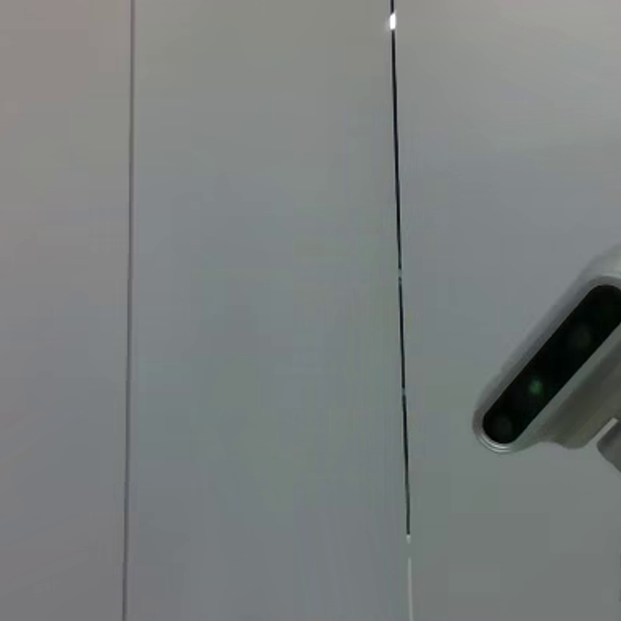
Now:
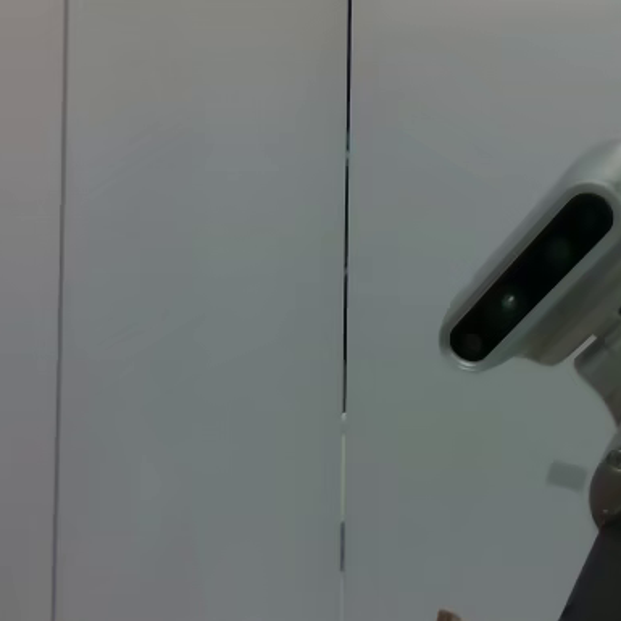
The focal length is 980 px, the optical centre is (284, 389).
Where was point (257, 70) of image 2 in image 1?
[309, 203]
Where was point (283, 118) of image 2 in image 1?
[336, 246]
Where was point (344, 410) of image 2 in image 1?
[408, 532]
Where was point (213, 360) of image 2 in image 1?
[276, 479]
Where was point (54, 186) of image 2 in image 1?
[121, 318]
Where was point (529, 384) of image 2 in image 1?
[596, 494]
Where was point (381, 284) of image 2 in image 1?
[439, 399]
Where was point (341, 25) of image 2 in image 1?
[388, 158]
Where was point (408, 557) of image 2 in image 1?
out of view
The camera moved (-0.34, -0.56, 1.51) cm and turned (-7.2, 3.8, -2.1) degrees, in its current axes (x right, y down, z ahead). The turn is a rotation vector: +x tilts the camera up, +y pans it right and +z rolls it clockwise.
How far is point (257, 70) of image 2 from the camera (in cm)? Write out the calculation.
Same point in image 1: (309, 203)
Lens distortion: small
With the camera's turn undone = (309, 203) rotated by (7.2, -3.8, 2.1) degrees = (253, 71)
Disparity in x = 253 - 257 = -4 px, too small to triangulate
Depth ≈ 76.6 cm
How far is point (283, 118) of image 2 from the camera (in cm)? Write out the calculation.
Same point in image 1: (336, 246)
Lens distortion: small
With the camera's turn undone = (336, 246) rotated by (7.2, -3.8, 2.1) degrees = (279, 118)
Disparity in x = 279 - 283 = -4 px, too small to triangulate
Depth ≈ 79.8 cm
